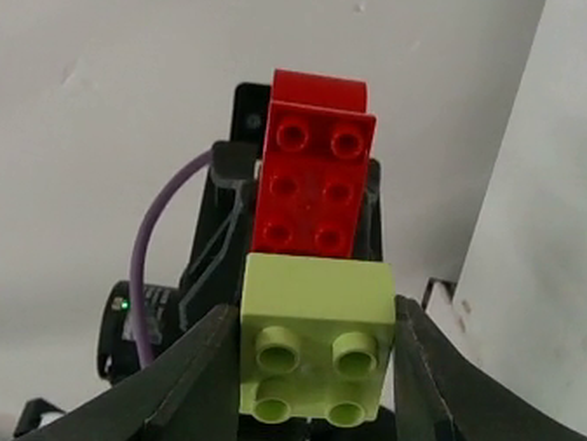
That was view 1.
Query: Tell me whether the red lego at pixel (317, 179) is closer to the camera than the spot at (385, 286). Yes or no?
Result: no
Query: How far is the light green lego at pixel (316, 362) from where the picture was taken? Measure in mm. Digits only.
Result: 139
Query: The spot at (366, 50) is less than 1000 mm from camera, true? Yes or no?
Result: yes
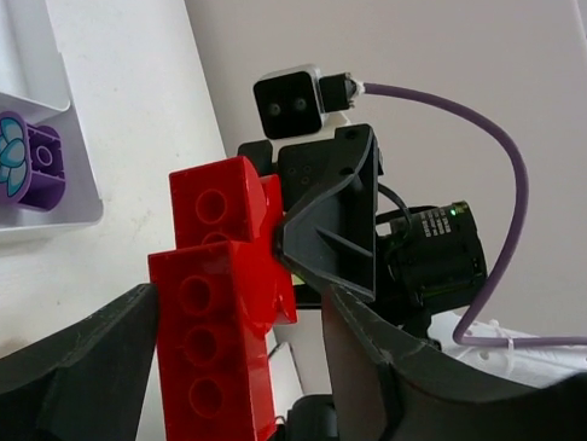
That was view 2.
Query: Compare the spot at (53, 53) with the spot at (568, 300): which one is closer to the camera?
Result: spot at (53, 53)
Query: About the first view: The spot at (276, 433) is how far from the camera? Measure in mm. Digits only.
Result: 405
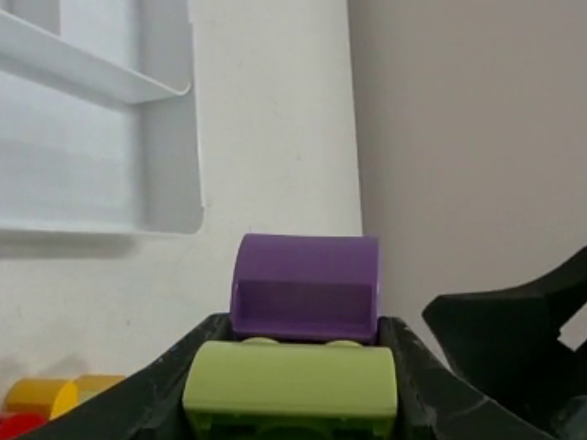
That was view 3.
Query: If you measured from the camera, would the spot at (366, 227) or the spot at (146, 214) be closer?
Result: spot at (146, 214)
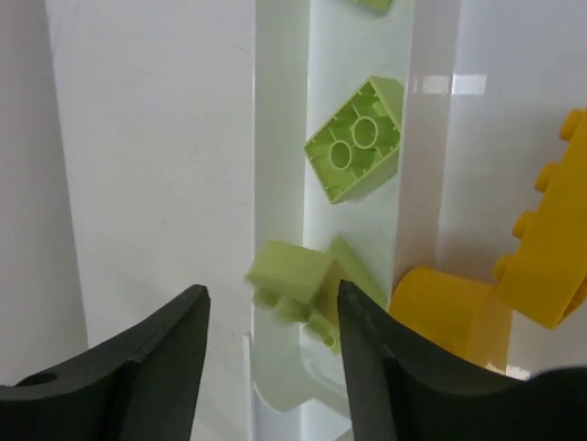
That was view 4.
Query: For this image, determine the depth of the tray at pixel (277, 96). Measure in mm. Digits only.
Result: 216
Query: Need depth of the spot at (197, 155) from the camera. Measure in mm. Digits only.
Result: 321
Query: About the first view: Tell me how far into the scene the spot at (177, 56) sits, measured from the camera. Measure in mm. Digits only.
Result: 697
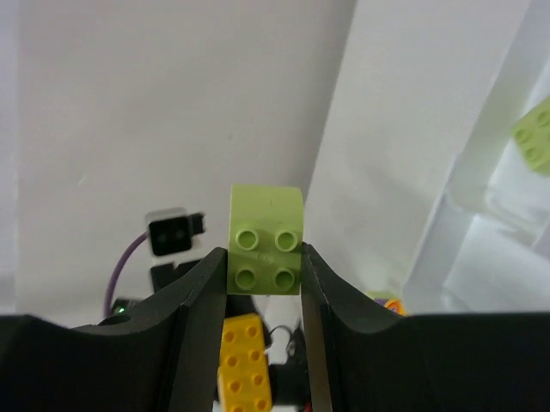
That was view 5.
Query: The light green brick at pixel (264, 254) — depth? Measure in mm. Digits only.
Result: 141
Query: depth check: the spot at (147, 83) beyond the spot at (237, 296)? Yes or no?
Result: yes
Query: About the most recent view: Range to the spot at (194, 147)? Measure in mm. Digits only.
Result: 674
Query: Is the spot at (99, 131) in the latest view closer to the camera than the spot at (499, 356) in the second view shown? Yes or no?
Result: no
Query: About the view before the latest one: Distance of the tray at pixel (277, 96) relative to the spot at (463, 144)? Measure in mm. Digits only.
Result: 90
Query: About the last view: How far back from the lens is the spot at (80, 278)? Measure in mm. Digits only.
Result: 721
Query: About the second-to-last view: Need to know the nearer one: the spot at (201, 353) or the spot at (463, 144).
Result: spot at (201, 353)
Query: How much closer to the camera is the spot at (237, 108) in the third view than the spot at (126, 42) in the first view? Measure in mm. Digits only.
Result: 149
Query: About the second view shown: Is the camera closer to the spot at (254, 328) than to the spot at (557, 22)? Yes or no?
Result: yes
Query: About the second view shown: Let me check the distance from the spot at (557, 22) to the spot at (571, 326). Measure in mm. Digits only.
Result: 438
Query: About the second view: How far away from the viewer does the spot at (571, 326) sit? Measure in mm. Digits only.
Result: 714
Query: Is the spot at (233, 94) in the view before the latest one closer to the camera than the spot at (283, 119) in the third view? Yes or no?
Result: yes
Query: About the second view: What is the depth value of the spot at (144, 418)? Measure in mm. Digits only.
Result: 396
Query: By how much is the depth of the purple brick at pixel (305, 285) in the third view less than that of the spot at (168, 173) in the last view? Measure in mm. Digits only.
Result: 542
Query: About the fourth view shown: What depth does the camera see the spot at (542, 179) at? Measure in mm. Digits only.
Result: 131
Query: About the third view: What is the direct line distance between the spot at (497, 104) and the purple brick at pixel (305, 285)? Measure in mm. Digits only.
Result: 702
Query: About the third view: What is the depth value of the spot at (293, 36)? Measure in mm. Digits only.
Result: 656
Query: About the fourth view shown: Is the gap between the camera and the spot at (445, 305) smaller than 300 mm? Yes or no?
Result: yes
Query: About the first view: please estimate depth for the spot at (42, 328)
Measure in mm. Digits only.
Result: 793
